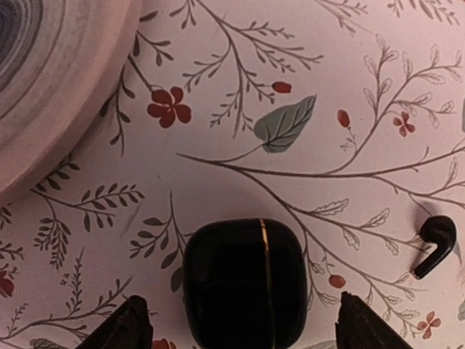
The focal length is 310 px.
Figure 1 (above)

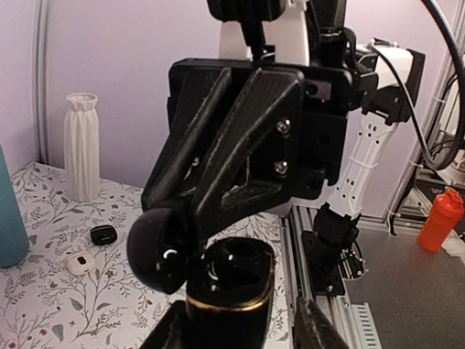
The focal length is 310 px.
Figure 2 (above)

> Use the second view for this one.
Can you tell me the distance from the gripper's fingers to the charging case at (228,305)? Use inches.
Approx. 1.2in
